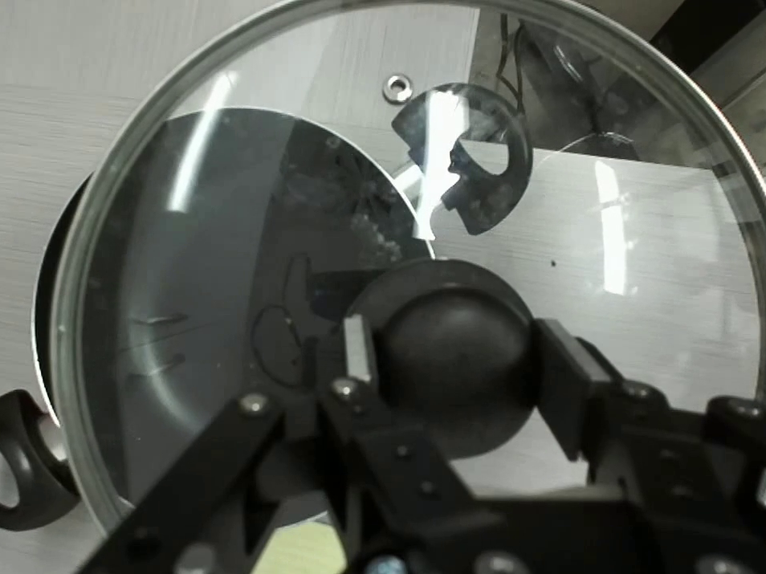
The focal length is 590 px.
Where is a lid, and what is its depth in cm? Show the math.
Pixel: (470, 169)
Edge pixels: (56, 289), (755, 170)
Size in pixels = √((755 − 56)² + (289 − 170)²) = 709 px
Actual size ≈ 24.6 cm
Depth = focal length × actual size / size in pixels = 590 × 24.6 / 709 = 20.5 cm
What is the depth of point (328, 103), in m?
0.210
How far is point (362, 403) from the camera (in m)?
0.121
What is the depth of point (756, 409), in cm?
11.8
